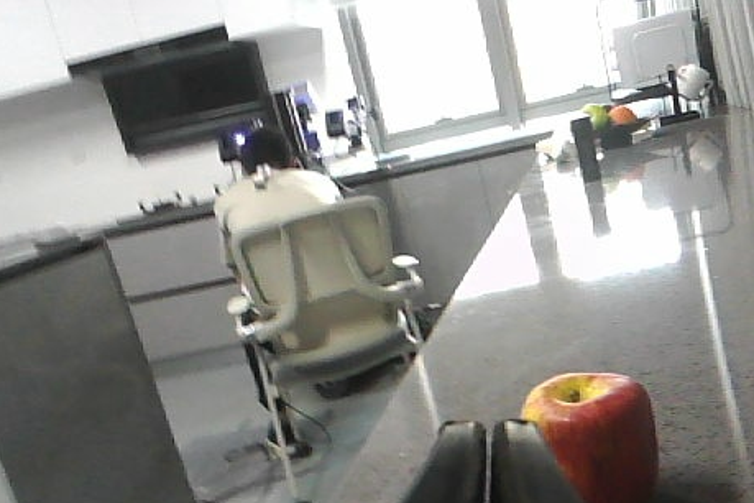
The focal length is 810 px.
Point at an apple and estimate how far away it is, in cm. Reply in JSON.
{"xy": [595, 421], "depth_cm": 37.0}
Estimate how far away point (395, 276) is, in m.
2.473
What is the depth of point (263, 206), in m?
2.603
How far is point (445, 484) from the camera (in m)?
0.100
